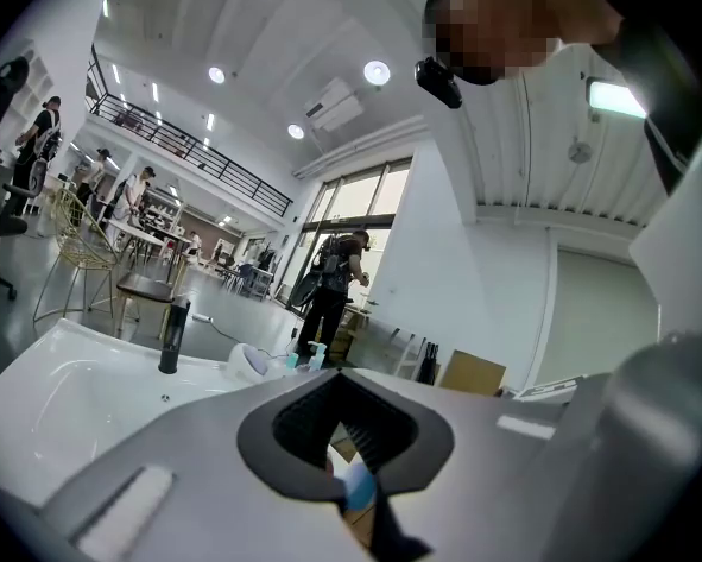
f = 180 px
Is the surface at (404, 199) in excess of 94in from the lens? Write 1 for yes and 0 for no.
1
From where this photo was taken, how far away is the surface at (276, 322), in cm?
about 290.3cm
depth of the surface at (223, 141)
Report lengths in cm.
about 401.0cm
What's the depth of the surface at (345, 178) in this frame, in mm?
about 5111mm
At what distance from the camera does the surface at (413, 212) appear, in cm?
about 283.8cm
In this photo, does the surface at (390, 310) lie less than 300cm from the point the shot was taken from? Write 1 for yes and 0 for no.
1
